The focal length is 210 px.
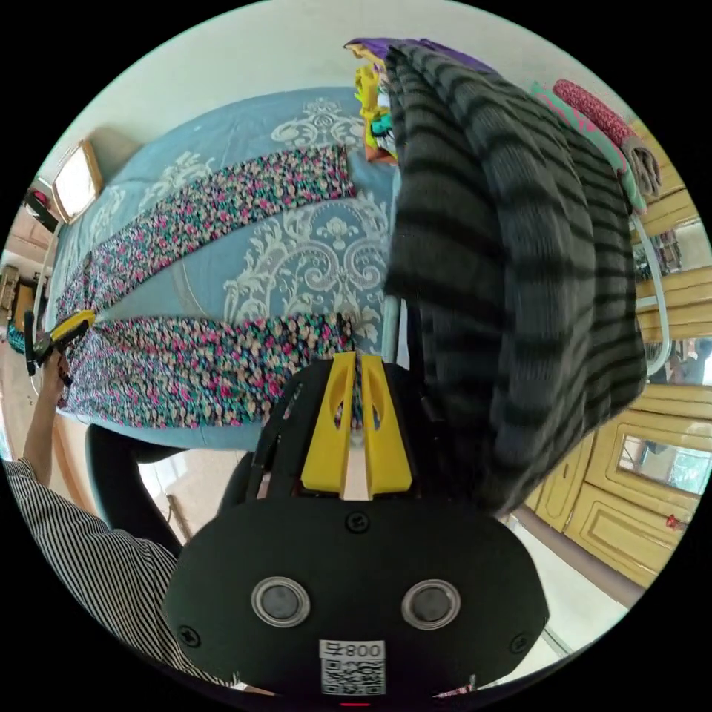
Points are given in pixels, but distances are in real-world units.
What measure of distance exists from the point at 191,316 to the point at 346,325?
23.6cm

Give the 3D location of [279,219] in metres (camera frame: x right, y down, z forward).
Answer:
(-0.118, -0.215, 0.256)

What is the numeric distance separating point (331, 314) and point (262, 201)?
227mm

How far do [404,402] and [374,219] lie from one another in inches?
11.39

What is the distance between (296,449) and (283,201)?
34.1cm

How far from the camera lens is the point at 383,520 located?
4.5cm

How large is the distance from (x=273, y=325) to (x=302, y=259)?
100mm

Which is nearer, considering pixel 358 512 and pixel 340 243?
pixel 358 512

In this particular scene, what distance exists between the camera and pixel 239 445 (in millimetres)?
257

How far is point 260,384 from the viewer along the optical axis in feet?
0.806

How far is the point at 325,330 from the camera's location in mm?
245

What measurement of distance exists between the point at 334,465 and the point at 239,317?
264 millimetres

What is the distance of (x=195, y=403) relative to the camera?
0.788 feet

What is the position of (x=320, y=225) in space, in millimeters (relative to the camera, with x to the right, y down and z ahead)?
(-55, -197, 260)

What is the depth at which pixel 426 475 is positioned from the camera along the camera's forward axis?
0.200 feet

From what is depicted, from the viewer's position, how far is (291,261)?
0.848 ft

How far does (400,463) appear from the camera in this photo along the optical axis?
65 millimetres

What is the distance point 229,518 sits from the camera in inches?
1.61

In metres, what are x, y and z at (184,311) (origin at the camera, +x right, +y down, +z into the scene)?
(-0.266, -0.078, 0.247)

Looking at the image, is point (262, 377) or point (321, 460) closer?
point (321, 460)
